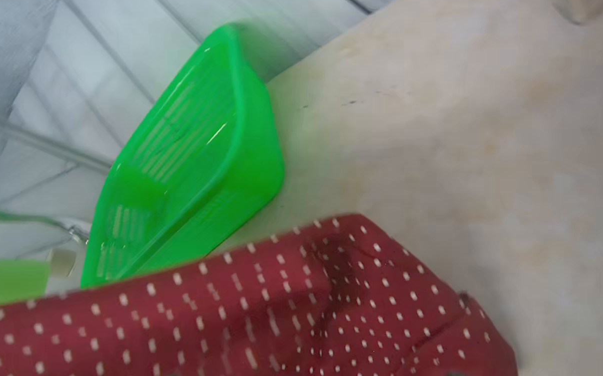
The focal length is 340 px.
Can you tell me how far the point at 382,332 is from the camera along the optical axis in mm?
180

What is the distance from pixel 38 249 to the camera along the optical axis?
587 mm

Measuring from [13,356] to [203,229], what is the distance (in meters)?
0.238

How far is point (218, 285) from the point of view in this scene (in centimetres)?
16.3

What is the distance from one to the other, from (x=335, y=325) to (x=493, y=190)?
0.138 m

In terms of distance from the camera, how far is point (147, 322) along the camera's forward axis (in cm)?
15.3

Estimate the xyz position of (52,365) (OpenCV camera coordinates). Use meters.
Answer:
(-0.101, 0.067, 0.143)

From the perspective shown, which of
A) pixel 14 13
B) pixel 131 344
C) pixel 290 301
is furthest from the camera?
pixel 14 13

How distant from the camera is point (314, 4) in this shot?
396mm

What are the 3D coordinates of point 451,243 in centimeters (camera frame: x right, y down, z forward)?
(10.7, 3.7, 23.4)

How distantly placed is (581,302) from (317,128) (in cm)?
26.8

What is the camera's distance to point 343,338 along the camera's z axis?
0.185 m

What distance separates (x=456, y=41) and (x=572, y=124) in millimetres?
119

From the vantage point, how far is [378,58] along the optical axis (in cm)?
34.2

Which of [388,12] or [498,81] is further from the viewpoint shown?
[388,12]

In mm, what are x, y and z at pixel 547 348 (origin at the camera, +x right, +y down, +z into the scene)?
(136, 82, 180)

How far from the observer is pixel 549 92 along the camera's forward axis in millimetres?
216

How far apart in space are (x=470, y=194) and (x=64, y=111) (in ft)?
2.353

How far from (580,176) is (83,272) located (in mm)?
553

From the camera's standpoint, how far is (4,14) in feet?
1.654

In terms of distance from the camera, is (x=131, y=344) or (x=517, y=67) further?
(x=517, y=67)

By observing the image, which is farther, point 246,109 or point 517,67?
point 246,109

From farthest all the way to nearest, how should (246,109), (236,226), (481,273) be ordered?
(236,226), (246,109), (481,273)
